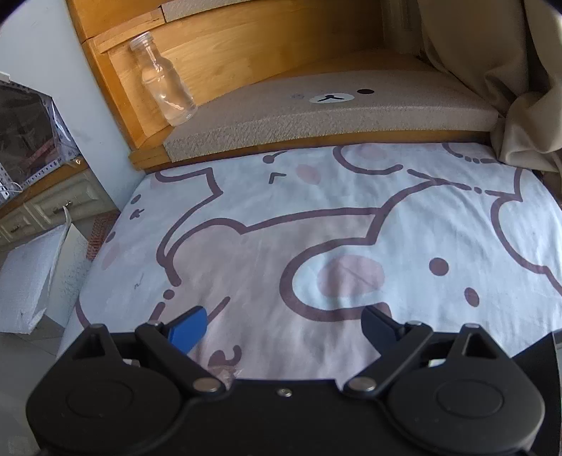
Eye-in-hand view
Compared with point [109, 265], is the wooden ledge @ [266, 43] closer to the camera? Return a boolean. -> false
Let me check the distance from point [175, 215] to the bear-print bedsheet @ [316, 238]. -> 19.9 cm
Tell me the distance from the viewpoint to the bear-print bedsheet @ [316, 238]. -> 26.4 cm
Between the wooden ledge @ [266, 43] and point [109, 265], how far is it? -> 52.4 cm
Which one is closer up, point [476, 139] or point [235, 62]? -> point [476, 139]
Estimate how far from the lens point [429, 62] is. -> 47.5 cm
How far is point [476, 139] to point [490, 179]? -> 10.2 cm
